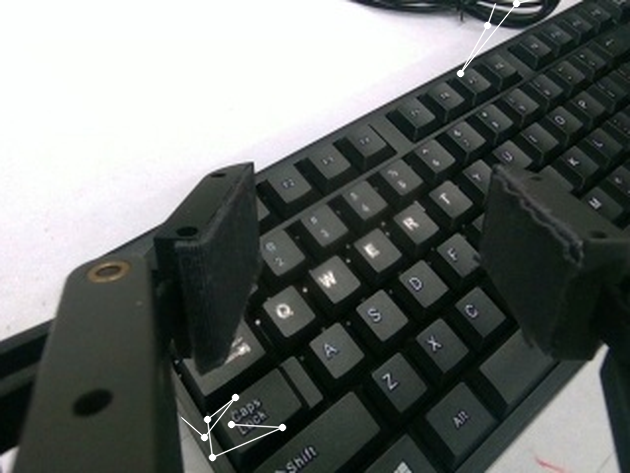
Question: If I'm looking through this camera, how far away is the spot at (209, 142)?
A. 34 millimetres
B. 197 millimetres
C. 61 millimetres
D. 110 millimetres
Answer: B

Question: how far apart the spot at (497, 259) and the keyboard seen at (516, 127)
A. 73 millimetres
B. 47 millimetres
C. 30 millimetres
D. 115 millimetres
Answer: D

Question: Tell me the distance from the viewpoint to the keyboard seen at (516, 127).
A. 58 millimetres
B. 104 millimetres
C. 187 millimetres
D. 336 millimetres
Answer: C

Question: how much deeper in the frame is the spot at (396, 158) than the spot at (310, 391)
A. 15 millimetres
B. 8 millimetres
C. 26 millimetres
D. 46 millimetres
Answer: D

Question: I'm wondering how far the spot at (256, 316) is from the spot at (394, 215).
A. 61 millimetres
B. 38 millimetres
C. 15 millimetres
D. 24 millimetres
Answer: A

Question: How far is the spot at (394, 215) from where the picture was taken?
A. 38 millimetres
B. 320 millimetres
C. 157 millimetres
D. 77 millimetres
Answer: C

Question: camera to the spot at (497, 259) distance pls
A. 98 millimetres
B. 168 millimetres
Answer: A

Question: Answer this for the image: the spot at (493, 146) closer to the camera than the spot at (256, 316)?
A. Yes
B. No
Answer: B

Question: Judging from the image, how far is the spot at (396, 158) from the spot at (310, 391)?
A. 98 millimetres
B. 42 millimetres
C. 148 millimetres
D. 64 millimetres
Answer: A

